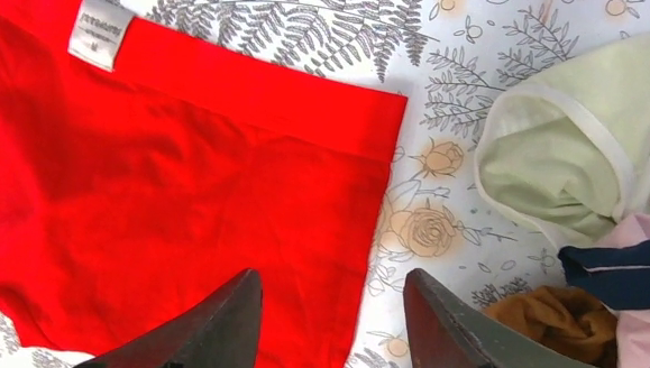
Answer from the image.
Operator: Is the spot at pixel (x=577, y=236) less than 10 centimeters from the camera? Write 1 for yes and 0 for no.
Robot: 0
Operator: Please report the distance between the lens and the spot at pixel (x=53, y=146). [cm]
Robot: 28 centimeters
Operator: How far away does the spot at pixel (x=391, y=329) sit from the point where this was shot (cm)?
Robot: 27 centimeters
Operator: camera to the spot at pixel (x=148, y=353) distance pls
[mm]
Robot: 81 millimeters
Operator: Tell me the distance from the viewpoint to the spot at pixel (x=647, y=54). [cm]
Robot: 22 centimeters
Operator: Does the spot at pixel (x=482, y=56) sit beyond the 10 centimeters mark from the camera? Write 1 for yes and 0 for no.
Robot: 1
